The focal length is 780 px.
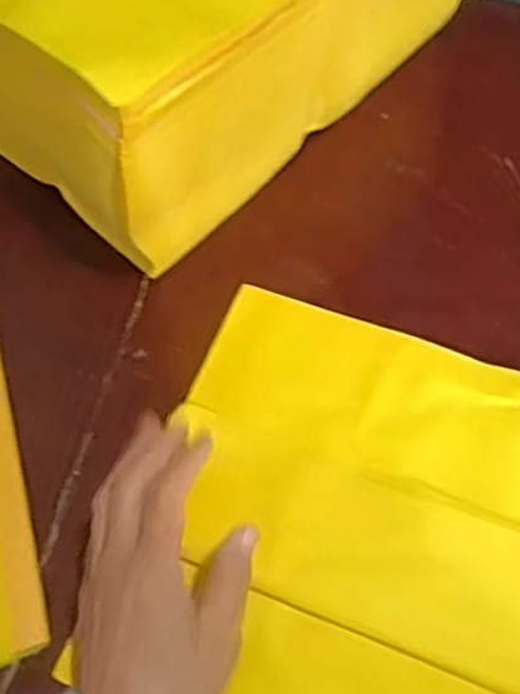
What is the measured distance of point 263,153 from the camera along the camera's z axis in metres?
0.569

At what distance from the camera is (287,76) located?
1.639 ft

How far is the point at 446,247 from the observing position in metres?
0.585

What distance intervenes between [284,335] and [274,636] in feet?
0.595

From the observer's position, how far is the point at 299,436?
48.9 centimetres

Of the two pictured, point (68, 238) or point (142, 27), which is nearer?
point (142, 27)

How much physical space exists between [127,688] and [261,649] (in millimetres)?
99

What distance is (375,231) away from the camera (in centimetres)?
59.8

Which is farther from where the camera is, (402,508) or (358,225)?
(358,225)

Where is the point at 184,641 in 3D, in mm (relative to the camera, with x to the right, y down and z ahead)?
(-35, 134, 373)

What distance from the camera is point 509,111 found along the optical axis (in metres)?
0.608

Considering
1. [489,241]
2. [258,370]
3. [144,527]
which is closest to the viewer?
[144,527]

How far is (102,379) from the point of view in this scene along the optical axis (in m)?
0.533

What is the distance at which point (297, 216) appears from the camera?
1.977ft

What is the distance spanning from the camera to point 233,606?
0.396m

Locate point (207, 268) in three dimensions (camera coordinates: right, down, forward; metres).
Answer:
(-0.039, -0.059, 0.582)

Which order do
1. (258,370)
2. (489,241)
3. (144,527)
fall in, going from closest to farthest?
(144,527), (258,370), (489,241)

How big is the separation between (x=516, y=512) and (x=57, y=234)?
1.242 feet

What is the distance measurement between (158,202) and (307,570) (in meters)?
0.239

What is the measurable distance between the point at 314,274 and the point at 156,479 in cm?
23.1

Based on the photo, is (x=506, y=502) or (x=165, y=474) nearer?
(x=165, y=474)

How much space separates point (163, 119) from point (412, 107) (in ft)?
0.934

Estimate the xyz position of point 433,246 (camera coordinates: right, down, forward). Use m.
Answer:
(0.132, -0.077, 0.587)
